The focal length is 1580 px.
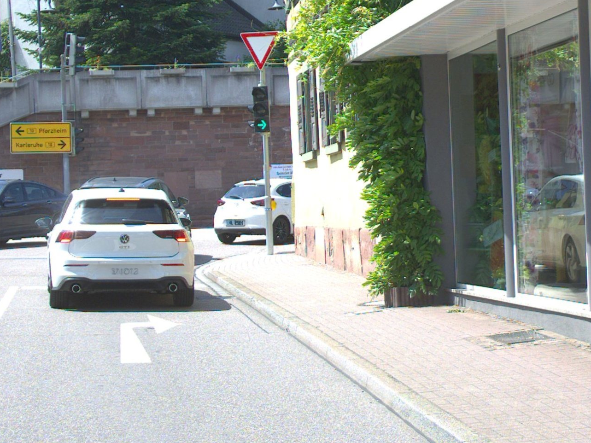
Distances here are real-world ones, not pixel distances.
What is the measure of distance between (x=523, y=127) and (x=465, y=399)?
14.6 ft

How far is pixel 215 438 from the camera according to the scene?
9386mm

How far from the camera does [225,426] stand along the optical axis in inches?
391

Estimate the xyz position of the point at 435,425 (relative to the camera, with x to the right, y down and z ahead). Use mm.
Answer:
(837, 1214, 9424)

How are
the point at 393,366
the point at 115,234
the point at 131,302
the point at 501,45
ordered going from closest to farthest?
the point at 393,366 < the point at 501,45 < the point at 115,234 < the point at 131,302

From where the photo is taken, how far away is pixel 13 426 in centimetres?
995

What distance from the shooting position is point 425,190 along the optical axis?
16.3 m

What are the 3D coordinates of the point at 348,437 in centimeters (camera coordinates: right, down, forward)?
(32, 129, 948)

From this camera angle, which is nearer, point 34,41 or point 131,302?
point 131,302

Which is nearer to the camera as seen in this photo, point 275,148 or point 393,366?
point 393,366

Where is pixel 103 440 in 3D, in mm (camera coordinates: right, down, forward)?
(-1128, 1284, 9343)

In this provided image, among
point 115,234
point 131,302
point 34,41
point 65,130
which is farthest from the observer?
point 34,41

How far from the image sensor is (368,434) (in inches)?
378

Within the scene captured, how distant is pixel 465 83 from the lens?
16.3 meters

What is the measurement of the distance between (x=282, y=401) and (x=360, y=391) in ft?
2.57

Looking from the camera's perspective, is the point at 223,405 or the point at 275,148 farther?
the point at 275,148

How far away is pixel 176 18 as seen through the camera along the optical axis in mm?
58469

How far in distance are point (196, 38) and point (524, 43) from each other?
44.6 metres

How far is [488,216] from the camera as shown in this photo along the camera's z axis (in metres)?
16.3

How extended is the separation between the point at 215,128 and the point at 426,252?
125 ft

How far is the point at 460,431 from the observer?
899 cm

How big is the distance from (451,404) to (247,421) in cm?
131

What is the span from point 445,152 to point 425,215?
693 mm
